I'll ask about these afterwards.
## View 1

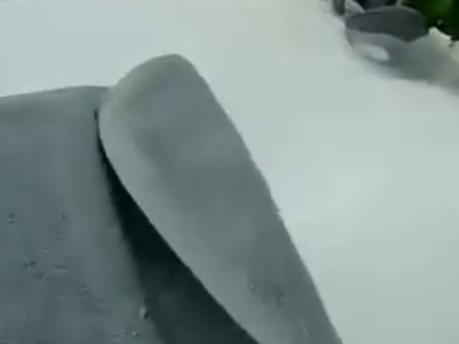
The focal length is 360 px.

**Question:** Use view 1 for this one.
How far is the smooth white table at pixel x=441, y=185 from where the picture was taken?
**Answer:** 30.4 cm

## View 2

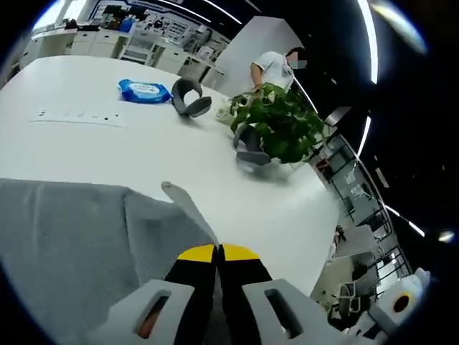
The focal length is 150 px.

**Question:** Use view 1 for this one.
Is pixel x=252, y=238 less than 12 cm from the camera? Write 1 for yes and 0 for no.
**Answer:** 0

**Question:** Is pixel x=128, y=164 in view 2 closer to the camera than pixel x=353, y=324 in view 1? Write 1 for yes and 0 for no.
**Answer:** 0

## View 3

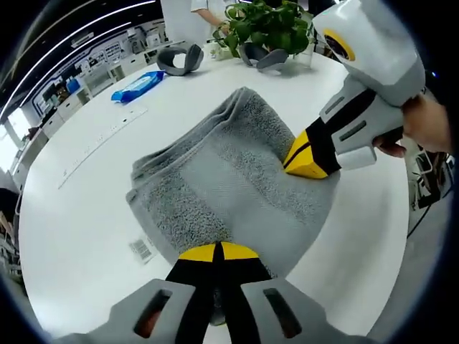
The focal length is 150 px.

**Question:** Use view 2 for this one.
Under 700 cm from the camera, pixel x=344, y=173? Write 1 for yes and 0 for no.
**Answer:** 1

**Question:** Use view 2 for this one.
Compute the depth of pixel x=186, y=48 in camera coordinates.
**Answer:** 220.7 cm

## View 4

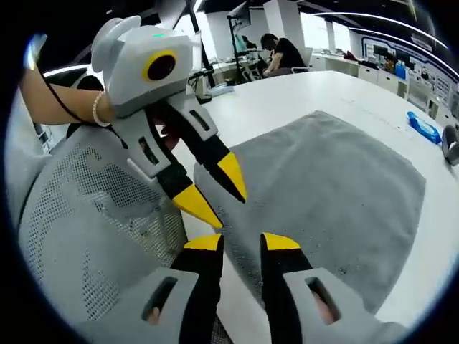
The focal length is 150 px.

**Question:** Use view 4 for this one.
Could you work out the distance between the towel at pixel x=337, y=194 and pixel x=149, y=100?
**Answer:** 24.2 cm

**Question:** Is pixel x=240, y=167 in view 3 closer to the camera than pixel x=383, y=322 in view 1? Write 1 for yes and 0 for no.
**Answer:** 1

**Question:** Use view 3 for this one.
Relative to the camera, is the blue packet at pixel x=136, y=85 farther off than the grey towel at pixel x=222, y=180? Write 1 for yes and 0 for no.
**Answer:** 1

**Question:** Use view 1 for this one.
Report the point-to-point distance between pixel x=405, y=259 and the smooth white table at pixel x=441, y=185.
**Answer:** 11.8 cm

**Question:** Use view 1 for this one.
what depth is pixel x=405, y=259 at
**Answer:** 23.1 cm

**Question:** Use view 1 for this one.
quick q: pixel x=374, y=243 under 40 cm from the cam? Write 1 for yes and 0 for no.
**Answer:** 1

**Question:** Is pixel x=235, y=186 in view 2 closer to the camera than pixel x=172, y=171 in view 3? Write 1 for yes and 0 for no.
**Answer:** 0

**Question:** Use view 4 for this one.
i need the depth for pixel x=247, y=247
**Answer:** 15.4 cm

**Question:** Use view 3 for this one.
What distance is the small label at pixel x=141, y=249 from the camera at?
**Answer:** 12.9 cm

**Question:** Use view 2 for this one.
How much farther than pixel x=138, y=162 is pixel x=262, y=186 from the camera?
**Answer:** 22.4 cm

